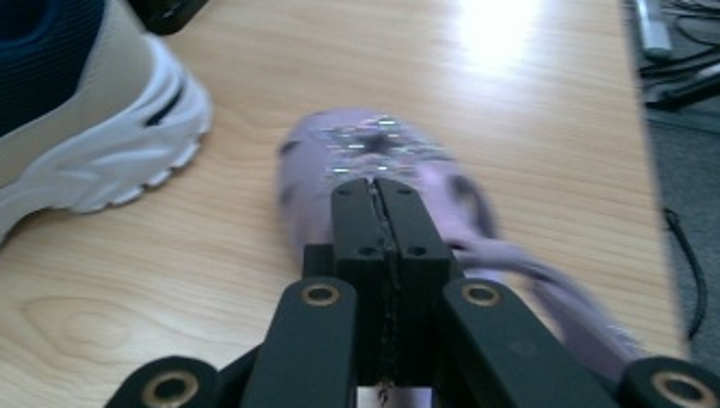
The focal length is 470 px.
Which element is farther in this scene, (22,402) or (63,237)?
(63,237)

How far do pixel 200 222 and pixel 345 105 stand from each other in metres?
0.102

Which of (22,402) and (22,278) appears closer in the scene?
(22,402)

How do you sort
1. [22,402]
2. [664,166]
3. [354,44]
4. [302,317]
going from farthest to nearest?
[664,166], [354,44], [22,402], [302,317]

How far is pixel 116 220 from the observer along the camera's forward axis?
198 millimetres

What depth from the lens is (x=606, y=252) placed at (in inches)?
7.87

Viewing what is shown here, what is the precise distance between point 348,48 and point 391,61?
29 mm

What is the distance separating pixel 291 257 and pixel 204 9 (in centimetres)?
21.3

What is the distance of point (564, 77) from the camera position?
10.87 inches

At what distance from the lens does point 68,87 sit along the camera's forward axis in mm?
162

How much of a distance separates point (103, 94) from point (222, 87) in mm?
90

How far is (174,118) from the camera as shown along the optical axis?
20.3 centimetres

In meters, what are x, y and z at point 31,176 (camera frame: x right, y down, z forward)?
(-0.126, -0.010, 0.173)

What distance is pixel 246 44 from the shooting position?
28.9cm

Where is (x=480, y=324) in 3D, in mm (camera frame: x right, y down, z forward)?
(16, 16, 65)

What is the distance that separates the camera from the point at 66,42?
0.507ft

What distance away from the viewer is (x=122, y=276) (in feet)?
0.595
